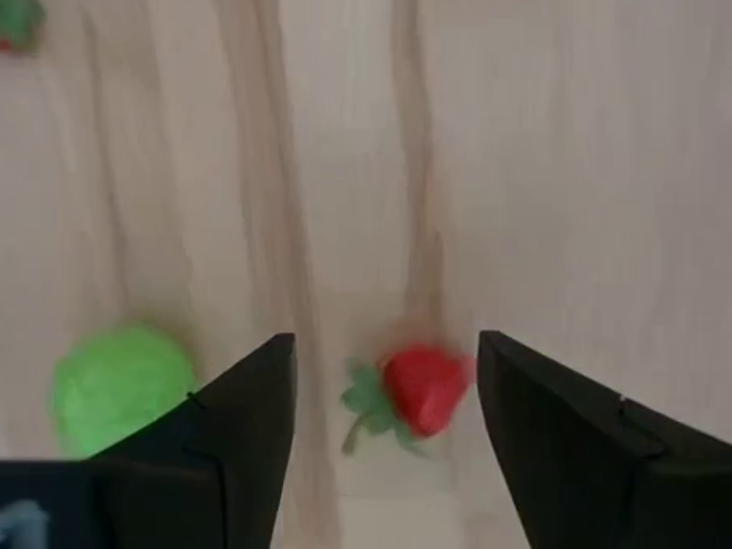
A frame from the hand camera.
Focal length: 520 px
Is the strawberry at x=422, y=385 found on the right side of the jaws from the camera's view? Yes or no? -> yes
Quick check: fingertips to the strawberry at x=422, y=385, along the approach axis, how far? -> ~0.052 m
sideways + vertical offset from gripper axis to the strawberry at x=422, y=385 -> right by 0.019 m, down by 0.043 m
